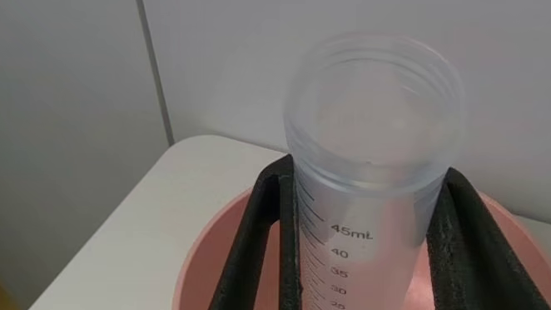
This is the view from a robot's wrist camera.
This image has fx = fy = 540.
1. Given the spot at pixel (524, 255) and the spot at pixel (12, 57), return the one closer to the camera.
The spot at pixel (524, 255).
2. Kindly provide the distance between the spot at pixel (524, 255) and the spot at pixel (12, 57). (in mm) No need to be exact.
Roughly 374 mm.
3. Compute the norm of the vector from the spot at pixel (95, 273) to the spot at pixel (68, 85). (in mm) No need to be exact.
Roughly 161 mm.
